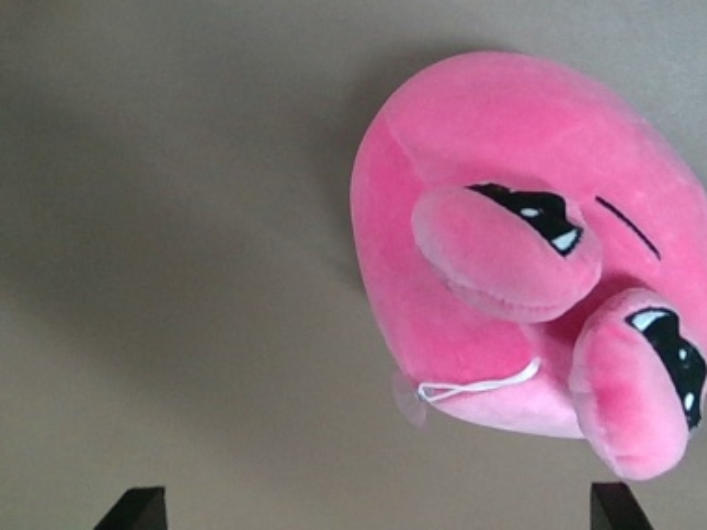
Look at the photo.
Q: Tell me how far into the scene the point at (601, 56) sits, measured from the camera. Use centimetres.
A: It's about 35.3 centimetres away.
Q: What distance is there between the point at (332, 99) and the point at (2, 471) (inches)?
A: Close to 14.0 inches.
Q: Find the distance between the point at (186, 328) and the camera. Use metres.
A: Roughly 0.462 metres from the viewpoint.
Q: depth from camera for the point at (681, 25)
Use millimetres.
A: 339 millimetres or so.
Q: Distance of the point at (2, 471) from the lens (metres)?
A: Looks like 0.532 metres.
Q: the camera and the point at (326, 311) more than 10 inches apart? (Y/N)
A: Y
